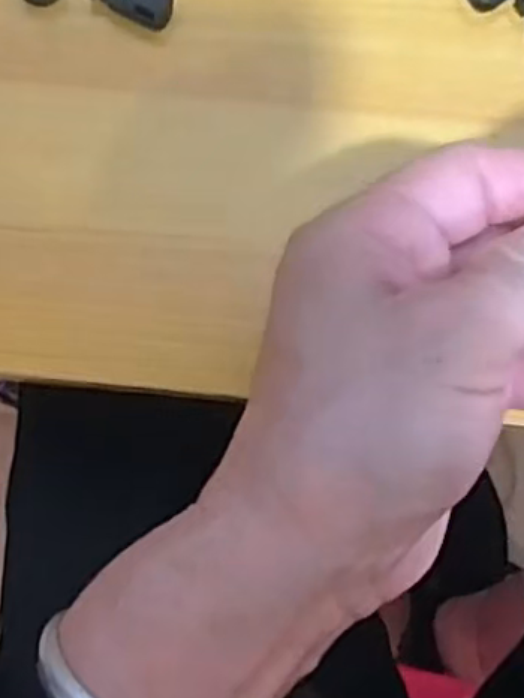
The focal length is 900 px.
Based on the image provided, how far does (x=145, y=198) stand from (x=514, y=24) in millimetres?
132

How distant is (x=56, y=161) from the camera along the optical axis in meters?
0.28

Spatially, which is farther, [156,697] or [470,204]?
[470,204]

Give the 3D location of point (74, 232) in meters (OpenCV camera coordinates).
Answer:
(-0.059, -0.036, 0.279)

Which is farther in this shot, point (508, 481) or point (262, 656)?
point (508, 481)

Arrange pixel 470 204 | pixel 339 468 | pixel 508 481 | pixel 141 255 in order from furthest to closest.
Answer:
pixel 508 481 → pixel 141 255 → pixel 470 204 → pixel 339 468

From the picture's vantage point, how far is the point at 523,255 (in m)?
0.21

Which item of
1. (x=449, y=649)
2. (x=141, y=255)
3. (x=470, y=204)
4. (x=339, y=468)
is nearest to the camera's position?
(x=339, y=468)

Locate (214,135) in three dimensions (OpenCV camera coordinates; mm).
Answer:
(-15, -68, 285)

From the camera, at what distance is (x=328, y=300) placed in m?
0.20

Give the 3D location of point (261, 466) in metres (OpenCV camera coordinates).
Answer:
(0.000, 0.025, 0.188)

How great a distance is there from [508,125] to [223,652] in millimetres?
191

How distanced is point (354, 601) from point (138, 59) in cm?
18.6

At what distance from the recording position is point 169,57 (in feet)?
0.95

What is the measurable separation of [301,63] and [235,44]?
22 millimetres

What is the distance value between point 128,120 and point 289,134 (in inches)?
2.04

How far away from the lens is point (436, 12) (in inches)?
11.71

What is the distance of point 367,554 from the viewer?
7.39 inches

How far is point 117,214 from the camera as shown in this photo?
0.28 metres

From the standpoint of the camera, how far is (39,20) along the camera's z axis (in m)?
0.29

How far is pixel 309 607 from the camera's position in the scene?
0.19m

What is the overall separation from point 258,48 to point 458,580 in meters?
0.55

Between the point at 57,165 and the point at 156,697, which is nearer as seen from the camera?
the point at 156,697
